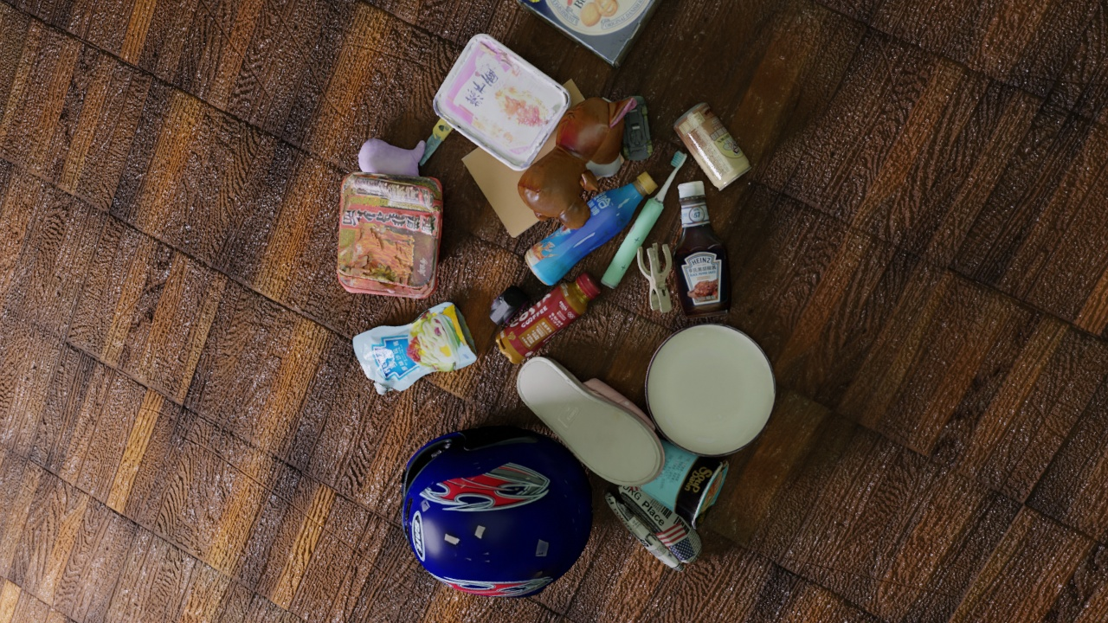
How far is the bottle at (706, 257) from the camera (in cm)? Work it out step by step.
Endpoints: (694, 181), (706, 317)
Actual size ≈ 19.8 cm
Size in pixels = √((706 − 694)² + (317 − 181)²) = 137 px
Focal length ≈ 790 px
Depth = focal length × actual size / size in pixels = 790 × 19.8 / 137 = 114.2 cm
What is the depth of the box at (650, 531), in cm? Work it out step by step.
Endpoints: (614, 489), (694, 560)
Actual size ≈ 16.4 cm
Size in pixels = √((694 − 614)² + (560 − 489)²) = 107 px
Depth = focal length × actual size / size in pixels = 790 × 16.4 / 107 = 121.1 cm
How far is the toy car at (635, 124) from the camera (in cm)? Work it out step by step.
Endpoints: (637, 95), (637, 161)
Actual size ≈ 9.5 cm
Size in pixels = 161 − 95 = 66 px
Depth = focal length × actual size / size in pixels = 790 × 9.5 / 66 = 113.7 cm
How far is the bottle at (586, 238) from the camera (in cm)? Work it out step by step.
Endpoints: (533, 273), (651, 177)
Actual size ≈ 22.4 cm
Size in pixels = √((651 − 533)² + (273 − 177)²) = 152 px
Depth = focal length × actual size / size in pixels = 790 × 22.4 / 152 = 116.4 cm
